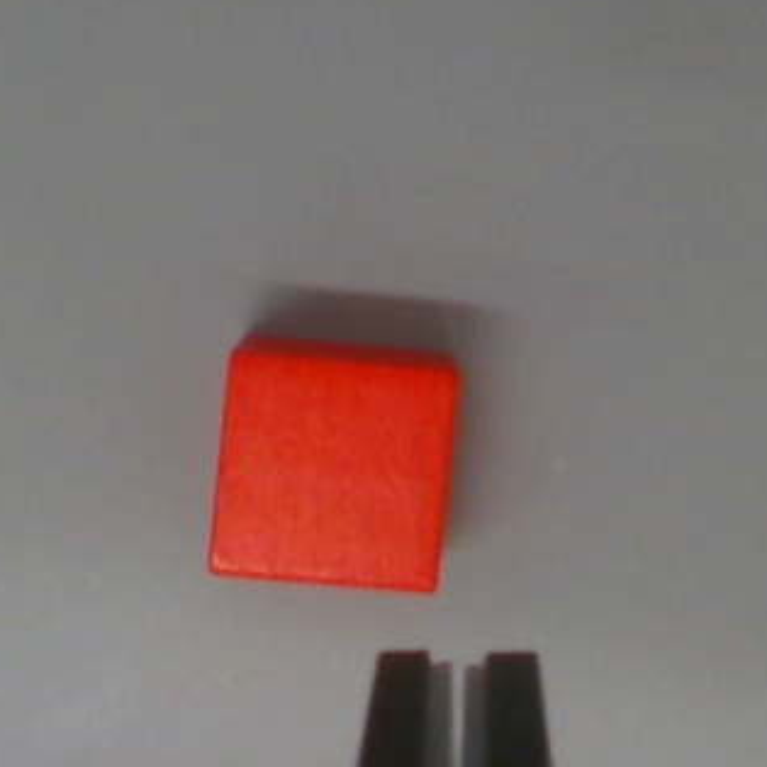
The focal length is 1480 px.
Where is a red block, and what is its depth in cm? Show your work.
Pixel: (337, 437)
Endpoints: (323, 582), (346, 347)
Apparent size = √((346 - 323)² + (582 - 347)²) = 236 px
Actual size ≈ 4.5 cm
Depth = focal length × actual size / apparent size = 1480 × 4.5 / 236 = 28.2 cm
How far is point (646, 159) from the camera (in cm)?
30.1
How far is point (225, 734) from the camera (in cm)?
30.6
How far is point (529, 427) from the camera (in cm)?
30.4
